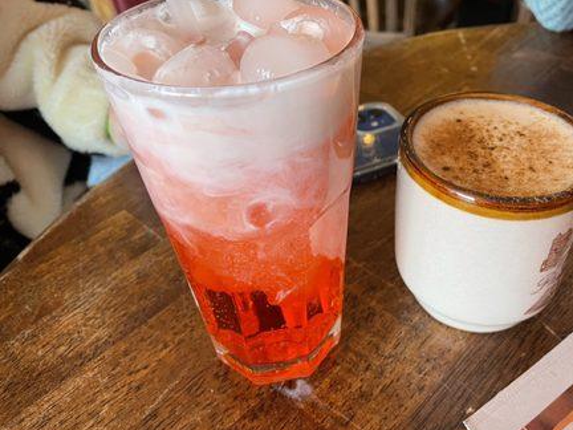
Q: Along whichever side is longest, how long is the ice cube near <280, 56>?
A: Approximately 1.2 inches.
Q: Distance from the tall drinking glass near <251, 197> to the glass rim near <223, 88>?
A: I'd say 1.9 inches.
